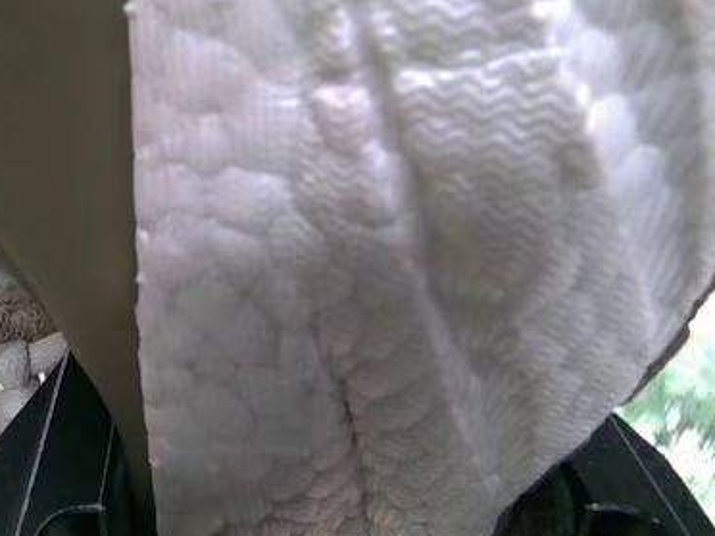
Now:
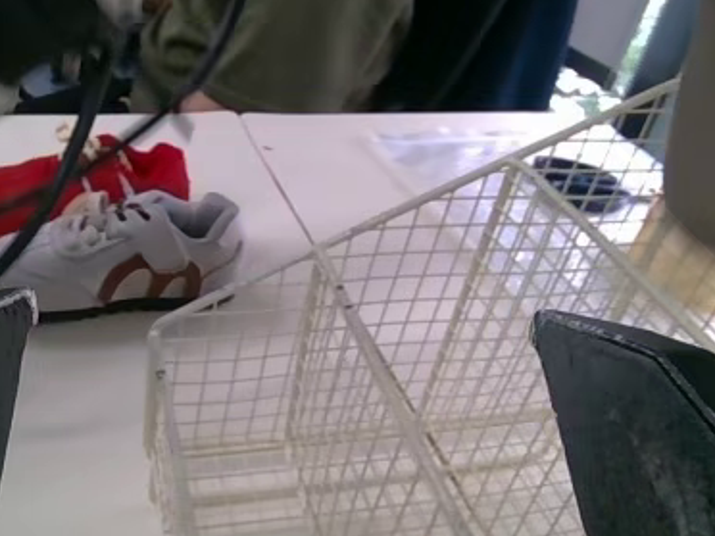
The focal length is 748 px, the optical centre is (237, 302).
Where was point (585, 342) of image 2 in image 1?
on the gripper
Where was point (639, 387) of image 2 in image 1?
on the gripper
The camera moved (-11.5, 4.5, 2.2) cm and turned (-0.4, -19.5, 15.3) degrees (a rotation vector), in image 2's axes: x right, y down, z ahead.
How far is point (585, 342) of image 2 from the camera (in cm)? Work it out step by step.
Match in image 1: it moves with the camera, so can't triangulate
Depth by eye ≈ 8.9 cm
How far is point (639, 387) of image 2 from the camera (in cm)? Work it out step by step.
Match in image 1: it moves with the camera, so can't triangulate
Depth by eye ≈ 7.7 cm
